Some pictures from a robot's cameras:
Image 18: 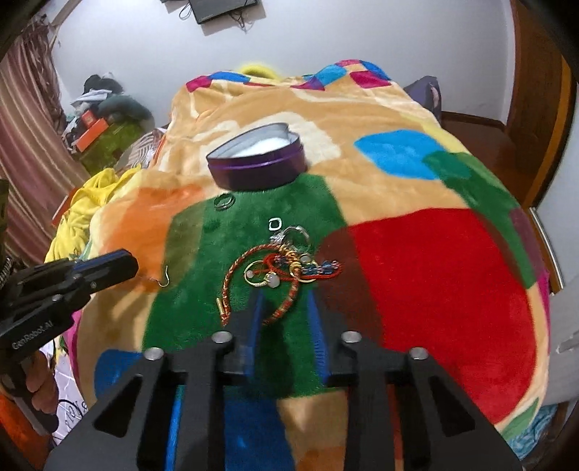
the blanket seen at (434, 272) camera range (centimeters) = 11.0
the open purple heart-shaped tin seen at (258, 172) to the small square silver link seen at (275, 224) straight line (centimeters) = 5.2
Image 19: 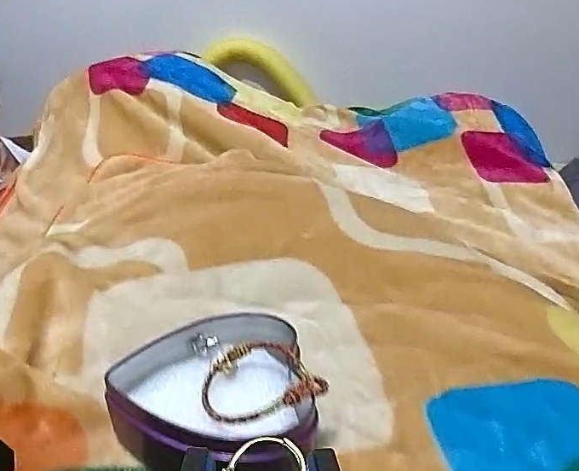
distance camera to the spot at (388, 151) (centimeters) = 76.0
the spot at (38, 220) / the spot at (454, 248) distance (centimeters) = 46.0
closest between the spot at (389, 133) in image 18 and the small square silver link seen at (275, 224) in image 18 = small square silver link seen at (275, 224) in image 18
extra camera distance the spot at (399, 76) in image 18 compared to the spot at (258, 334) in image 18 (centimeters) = 96.3
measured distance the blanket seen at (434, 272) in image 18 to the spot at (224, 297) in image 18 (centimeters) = 13.1
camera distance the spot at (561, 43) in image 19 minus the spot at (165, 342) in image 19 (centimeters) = 103.5
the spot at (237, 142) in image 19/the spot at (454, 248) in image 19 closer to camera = spot at (454, 248) in image 19
